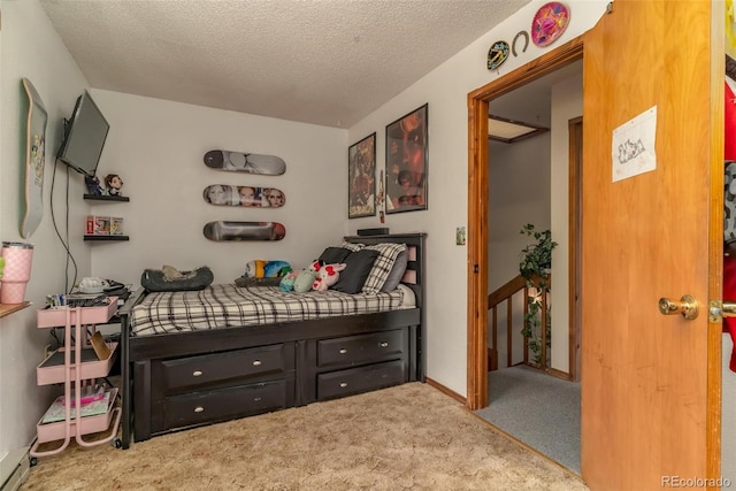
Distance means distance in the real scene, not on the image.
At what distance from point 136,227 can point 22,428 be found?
1.95 m

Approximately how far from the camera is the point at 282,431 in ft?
6.94

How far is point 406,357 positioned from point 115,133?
3283mm

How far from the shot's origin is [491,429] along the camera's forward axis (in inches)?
84.3

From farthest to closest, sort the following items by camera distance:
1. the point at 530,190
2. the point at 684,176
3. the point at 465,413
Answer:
1. the point at 530,190
2. the point at 465,413
3. the point at 684,176

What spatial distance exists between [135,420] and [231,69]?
2516 mm

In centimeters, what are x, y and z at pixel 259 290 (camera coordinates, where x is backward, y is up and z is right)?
(-311, -39, -94)

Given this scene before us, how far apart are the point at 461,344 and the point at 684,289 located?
5.32 ft

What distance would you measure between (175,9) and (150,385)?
219 centimetres

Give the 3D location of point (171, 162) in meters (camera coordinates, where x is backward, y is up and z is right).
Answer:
(-3.51, 0.81, -1.92)

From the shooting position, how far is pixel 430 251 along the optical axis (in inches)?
113

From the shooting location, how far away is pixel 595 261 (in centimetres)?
158

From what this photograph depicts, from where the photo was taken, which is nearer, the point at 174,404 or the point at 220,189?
the point at 174,404

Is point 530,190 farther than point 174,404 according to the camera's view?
Yes

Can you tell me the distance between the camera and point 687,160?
1071 mm

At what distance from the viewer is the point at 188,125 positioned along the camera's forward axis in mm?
3568

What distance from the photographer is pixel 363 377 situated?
8.77 feet

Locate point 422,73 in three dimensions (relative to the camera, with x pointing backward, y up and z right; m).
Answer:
(-2.91, 1.40, 0.44)

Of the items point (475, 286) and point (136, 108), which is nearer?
point (475, 286)

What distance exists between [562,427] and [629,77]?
6.22 ft

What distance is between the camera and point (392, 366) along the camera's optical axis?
2.80 m

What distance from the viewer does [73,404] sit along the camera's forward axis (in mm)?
2002

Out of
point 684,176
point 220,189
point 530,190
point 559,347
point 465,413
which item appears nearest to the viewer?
point 684,176
